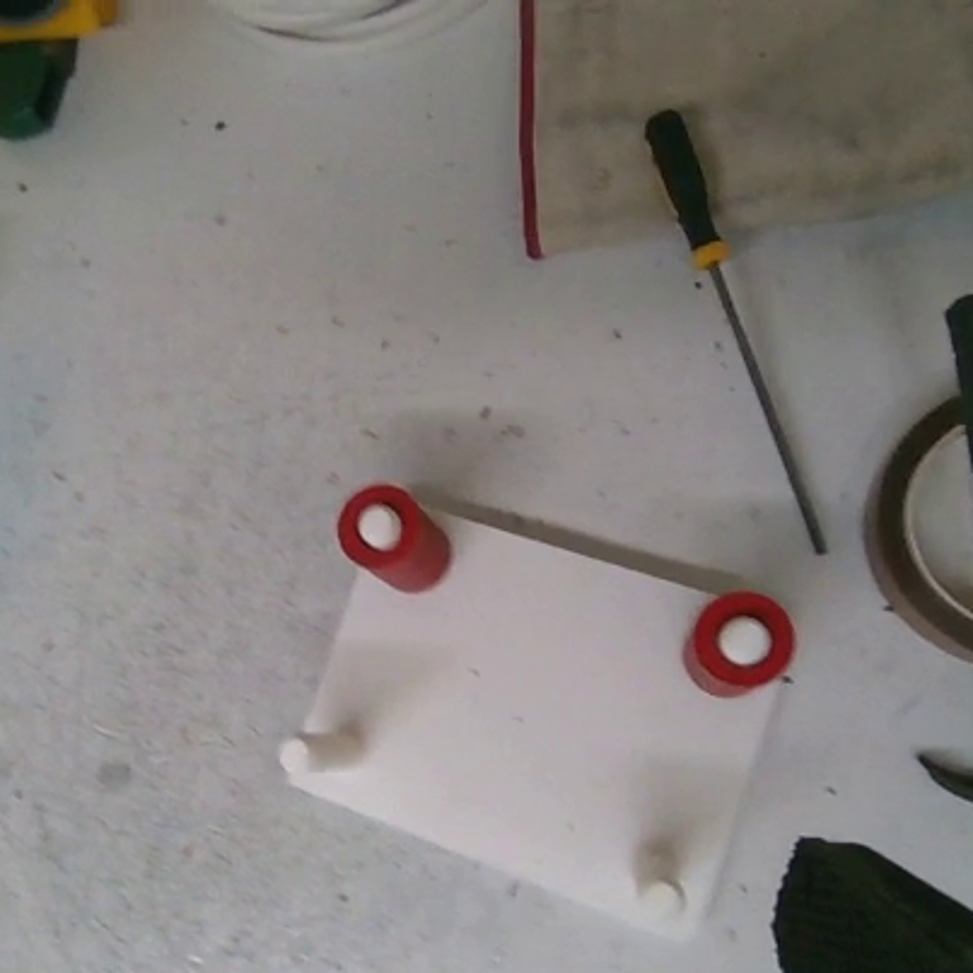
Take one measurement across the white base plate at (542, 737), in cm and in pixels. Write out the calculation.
True size ≈ 15.7 cm
Edge pixels: (337, 640), (742, 785)
Size in pixels = √((742 − 337)² + (785 − 640)²) = 430 px
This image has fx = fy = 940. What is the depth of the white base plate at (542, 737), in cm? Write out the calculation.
Distance = focal length × true size / size in pixels = 940 × 15.7 / 430 = 34.3 cm
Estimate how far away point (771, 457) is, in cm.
35.2
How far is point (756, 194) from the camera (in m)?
0.352
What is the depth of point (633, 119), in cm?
36.9
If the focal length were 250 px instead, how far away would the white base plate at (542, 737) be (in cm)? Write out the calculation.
Distance = focal length × true size / size in pixels = 250 × 15.7 / 430 = 9.1 cm
